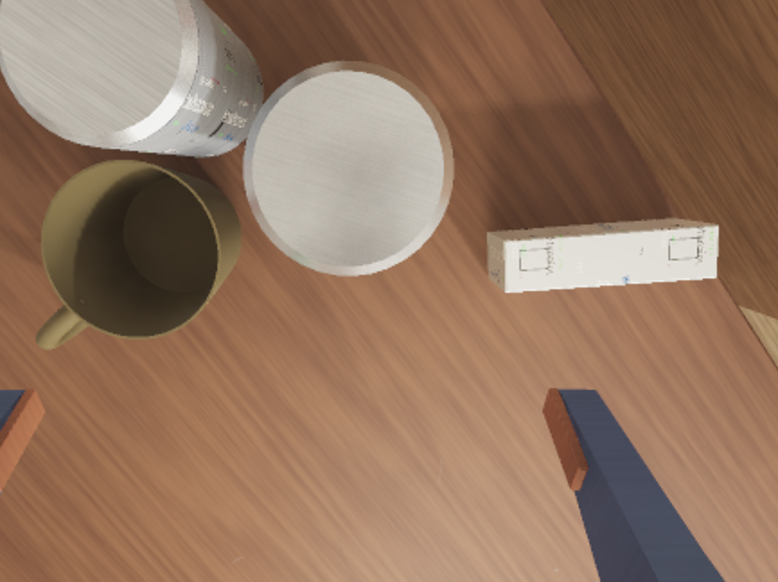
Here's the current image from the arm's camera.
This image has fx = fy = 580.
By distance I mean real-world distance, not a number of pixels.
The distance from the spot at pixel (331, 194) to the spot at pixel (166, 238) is 14.5 centimeters.
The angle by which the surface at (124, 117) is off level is 1 degree.
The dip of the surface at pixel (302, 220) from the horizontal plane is 0 degrees.
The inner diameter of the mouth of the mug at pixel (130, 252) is 7.5 centimeters.
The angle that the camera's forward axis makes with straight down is 12 degrees.
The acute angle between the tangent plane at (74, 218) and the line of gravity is 5 degrees.
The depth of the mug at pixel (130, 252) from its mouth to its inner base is 6.6 centimeters.
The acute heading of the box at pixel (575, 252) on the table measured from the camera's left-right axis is 4 degrees.
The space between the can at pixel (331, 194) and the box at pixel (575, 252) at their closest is 4.0 centimeters.
